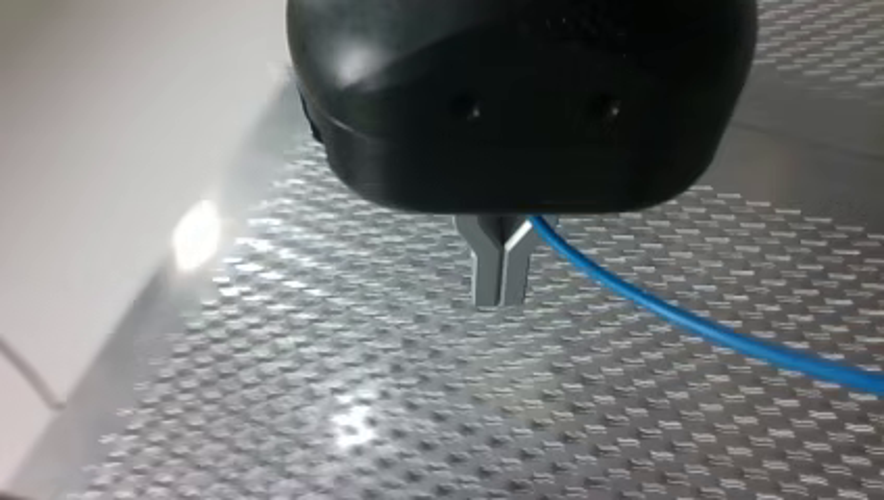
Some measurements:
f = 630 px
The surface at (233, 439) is 0 cm above the table.
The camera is 39 cm above the table.
